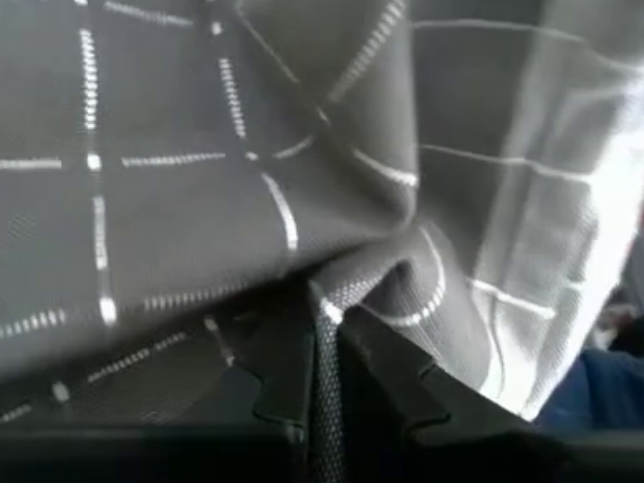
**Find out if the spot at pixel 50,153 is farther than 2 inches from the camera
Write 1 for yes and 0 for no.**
1

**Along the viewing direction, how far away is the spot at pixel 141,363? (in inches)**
Approximately 3.9 inches.

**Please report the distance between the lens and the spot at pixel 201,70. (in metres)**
Depth: 0.122 metres.

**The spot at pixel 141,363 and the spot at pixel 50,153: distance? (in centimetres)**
approx 4.6 centimetres

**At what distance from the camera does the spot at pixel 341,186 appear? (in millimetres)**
119 millimetres from the camera.

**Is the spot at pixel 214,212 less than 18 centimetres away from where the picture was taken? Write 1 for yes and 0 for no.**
1

